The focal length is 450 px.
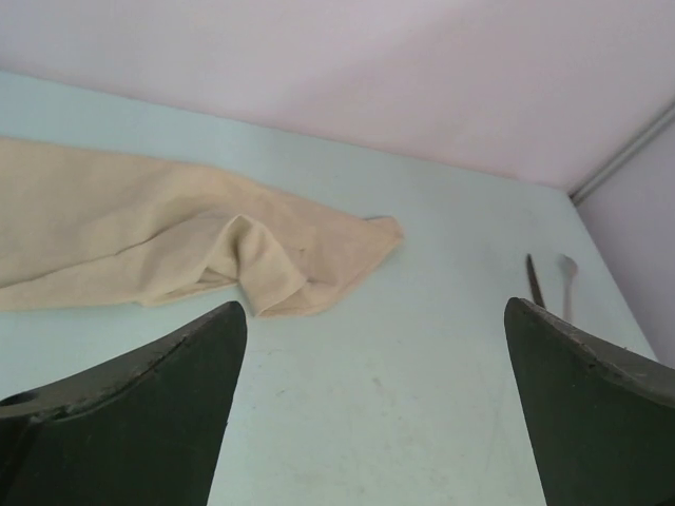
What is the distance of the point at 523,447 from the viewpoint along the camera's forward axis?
584 mm

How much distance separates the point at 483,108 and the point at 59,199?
0.660m

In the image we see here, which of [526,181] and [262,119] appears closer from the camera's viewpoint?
[262,119]

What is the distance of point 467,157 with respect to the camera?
0.892 meters

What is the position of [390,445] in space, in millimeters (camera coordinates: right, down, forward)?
(63, 224, 522)

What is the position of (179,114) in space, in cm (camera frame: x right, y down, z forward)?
(-23.4, -20.8, 70.0)

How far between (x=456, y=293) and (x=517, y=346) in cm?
58.7

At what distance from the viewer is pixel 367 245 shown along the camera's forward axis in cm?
68.7

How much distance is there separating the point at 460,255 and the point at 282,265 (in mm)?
339

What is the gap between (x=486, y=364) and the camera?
642 millimetres

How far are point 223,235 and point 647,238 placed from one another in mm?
849

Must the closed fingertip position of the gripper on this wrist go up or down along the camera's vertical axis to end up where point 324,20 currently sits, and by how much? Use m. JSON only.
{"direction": "up", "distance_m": 0.338}

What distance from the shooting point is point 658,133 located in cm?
87.2

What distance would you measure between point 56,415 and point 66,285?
0.492 m

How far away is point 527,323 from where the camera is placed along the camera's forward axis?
0.121 m

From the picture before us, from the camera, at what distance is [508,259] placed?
799mm

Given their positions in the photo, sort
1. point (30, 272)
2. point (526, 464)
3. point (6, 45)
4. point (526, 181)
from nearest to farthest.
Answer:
point (30, 272)
point (526, 464)
point (6, 45)
point (526, 181)

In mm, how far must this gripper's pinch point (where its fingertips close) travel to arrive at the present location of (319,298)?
452

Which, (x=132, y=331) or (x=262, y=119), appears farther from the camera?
(x=262, y=119)

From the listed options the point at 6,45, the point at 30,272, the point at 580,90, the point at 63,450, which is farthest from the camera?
the point at 580,90

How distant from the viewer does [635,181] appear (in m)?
0.916

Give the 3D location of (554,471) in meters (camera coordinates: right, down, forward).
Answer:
(0.052, 0.052, 0.103)

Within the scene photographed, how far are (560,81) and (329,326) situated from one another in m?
0.593

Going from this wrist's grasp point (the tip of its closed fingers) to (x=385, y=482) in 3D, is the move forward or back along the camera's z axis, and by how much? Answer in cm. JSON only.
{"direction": "forward", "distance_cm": 34.7}

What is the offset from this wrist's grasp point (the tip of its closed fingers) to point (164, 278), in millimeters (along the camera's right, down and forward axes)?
(-202, 10, 371)

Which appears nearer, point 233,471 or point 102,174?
point 233,471

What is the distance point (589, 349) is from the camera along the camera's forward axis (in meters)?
0.093
